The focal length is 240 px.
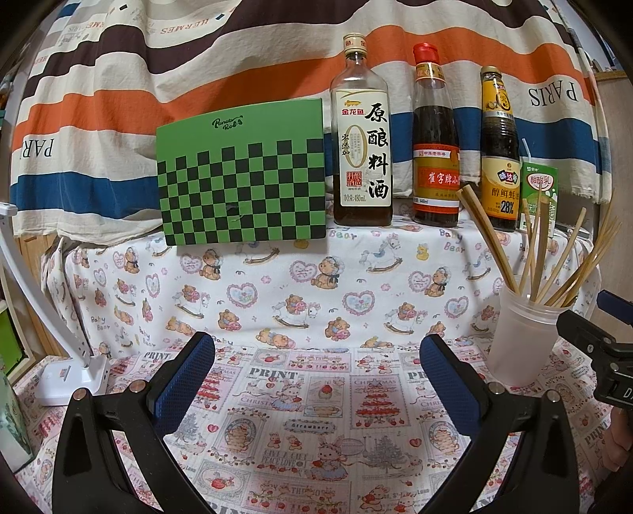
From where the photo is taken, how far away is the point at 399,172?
0.285 m

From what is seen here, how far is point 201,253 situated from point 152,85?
268mm

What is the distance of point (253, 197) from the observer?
211mm

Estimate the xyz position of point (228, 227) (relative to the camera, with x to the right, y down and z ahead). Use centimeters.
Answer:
(-8.3, -3.5, 22.2)

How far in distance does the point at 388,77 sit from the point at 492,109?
0.487ft

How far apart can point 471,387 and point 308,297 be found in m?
0.217

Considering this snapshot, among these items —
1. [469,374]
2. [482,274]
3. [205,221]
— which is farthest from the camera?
[482,274]

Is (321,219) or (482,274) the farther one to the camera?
(482,274)

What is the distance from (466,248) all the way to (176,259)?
0.340 m

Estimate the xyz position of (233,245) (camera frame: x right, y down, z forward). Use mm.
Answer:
(-87, -19, 249)

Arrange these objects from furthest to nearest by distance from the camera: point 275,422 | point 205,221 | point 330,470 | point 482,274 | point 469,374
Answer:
point 482,274 → point 205,221 → point 275,422 → point 330,470 → point 469,374

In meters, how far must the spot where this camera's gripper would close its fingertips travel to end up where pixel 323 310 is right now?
0.145

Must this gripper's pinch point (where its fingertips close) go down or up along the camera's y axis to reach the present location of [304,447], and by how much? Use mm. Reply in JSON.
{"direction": "down", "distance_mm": 113}

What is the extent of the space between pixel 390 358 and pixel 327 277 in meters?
0.123

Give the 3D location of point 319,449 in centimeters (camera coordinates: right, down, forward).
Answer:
(0.3, 14.8, 15.2)

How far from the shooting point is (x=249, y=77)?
0.243m

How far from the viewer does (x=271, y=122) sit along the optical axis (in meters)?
0.186

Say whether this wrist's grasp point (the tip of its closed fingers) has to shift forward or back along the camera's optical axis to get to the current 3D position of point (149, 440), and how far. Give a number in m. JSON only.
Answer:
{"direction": "back", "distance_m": 0.090}

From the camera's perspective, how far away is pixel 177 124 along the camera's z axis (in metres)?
0.183

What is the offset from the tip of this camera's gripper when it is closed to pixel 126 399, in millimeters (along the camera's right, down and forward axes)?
(-62, 10, -78)

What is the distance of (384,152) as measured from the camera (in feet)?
0.791

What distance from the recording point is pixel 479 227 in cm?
19.8

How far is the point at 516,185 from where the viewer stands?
0.226m

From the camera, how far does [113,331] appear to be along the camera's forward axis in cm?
30.2

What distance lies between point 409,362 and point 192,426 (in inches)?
9.42

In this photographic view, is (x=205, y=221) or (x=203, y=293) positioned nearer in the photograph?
(x=205, y=221)

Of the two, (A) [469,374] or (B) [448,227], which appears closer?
(A) [469,374]
